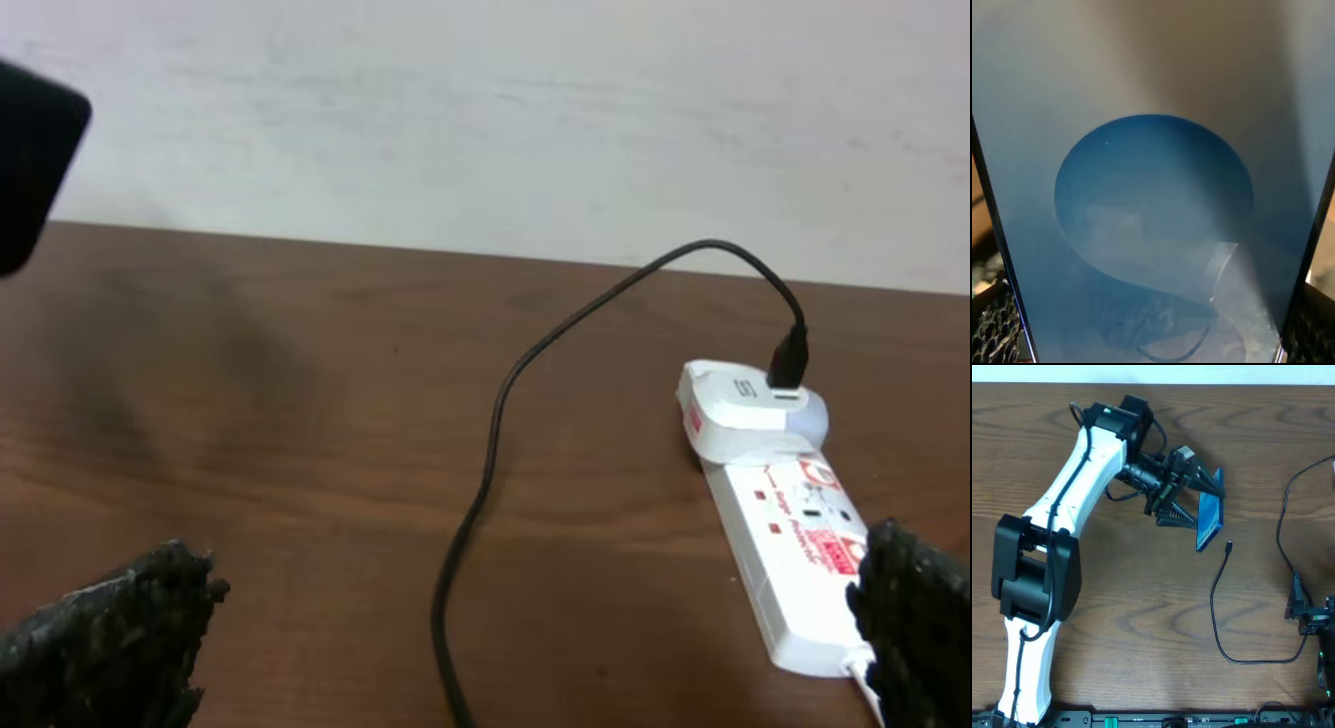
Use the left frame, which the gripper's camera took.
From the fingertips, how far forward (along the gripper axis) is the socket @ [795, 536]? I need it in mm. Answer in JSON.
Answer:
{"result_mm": 160}
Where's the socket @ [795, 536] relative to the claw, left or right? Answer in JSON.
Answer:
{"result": "right"}
